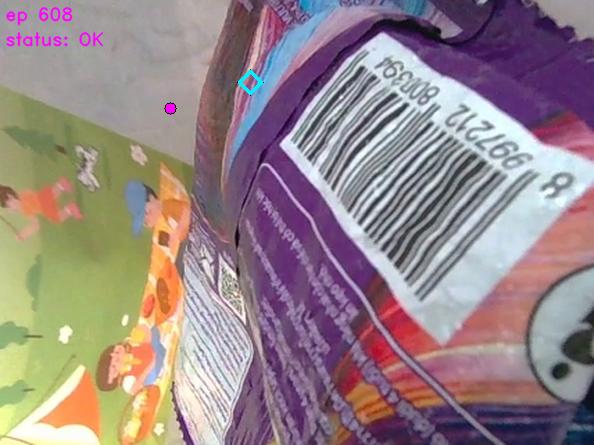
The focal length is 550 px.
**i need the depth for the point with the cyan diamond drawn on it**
8.1 cm

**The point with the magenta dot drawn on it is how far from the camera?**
45.5 cm

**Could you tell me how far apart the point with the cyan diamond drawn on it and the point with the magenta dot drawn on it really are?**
39.2 cm

